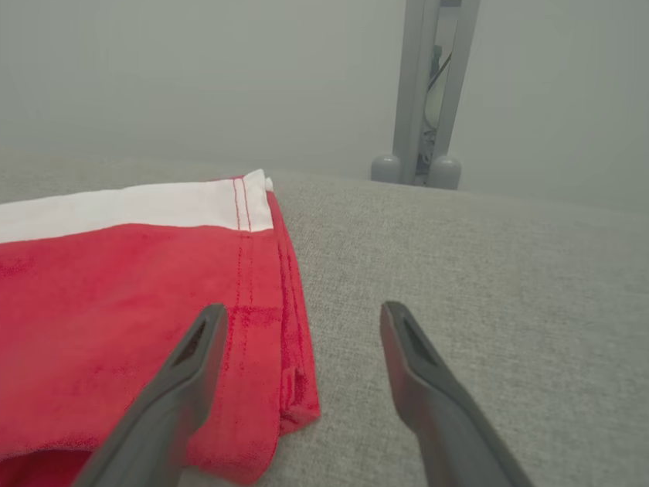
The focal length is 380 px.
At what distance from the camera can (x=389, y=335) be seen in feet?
0.323

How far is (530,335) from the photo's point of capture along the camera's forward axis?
14.3 centimetres

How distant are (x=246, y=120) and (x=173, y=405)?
0.522 metres

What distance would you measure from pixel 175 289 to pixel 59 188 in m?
0.173

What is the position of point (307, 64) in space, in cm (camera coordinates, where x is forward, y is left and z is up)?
(48.0, 2.3, 21.6)

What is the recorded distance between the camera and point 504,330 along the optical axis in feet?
0.475

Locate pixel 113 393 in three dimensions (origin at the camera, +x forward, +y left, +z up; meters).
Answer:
(0.104, 0.062, -0.044)

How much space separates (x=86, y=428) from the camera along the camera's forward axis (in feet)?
0.309

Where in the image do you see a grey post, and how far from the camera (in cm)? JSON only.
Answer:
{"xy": [420, 86], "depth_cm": 47.7}

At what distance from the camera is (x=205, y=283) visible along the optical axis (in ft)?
0.467

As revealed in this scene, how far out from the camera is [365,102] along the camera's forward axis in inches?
19.48

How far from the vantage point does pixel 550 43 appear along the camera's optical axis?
41.8 cm

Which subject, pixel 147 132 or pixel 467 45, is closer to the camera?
pixel 467 45

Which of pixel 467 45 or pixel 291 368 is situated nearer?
pixel 291 368

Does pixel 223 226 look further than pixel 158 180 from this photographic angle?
No

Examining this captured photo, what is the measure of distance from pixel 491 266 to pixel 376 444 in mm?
102

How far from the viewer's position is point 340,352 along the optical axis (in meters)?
0.135

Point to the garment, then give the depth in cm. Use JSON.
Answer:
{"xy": [34, 319], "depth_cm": 13.3}

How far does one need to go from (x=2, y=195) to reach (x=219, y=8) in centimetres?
34.2
